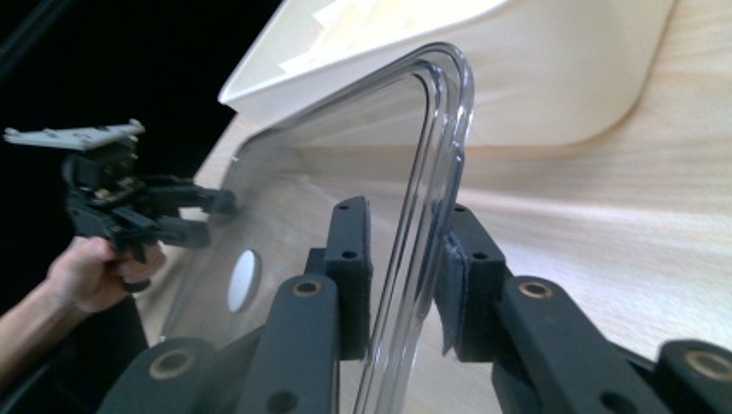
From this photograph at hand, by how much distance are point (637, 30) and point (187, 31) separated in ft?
4.33

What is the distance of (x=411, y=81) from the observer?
0.471 feet

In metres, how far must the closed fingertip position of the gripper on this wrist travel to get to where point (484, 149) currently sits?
0.10

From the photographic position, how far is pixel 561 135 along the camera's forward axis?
0.15 m

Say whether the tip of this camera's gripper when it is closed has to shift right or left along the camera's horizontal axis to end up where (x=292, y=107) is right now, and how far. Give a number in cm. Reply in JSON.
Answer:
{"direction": "left", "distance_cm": 5.6}

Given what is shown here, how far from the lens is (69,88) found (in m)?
1.01

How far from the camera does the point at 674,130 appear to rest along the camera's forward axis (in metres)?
0.13

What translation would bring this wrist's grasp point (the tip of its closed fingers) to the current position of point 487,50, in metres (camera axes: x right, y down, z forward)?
(0.031, -0.057, 0.009)

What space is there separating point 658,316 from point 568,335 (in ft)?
0.23

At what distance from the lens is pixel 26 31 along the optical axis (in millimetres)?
956

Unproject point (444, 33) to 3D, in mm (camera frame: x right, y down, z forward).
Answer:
(26, -56, 121)

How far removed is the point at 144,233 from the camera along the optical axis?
0.30 meters

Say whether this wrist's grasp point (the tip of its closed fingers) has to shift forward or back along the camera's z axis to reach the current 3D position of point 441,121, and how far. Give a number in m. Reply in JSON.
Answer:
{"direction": "forward", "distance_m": 0.022}

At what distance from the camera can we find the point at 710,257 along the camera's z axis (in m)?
0.11

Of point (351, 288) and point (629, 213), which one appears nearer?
point (351, 288)

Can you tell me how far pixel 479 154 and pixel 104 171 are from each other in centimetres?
31.5

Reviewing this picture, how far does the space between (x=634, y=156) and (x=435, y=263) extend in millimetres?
96

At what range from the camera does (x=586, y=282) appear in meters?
0.12

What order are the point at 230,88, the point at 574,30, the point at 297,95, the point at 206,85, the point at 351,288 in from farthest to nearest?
the point at 206,85, the point at 230,88, the point at 297,95, the point at 574,30, the point at 351,288

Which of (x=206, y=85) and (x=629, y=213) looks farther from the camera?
(x=206, y=85)

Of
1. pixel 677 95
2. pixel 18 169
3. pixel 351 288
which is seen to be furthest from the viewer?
pixel 18 169

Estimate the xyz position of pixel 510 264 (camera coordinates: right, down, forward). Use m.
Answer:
(0.056, 0.023, 0.146)

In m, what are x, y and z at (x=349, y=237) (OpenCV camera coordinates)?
(-0.004, 0.007, 0.089)

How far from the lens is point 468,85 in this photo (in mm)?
131

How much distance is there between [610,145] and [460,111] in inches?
2.46

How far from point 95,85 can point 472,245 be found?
129.1 centimetres

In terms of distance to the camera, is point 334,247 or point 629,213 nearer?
point 334,247
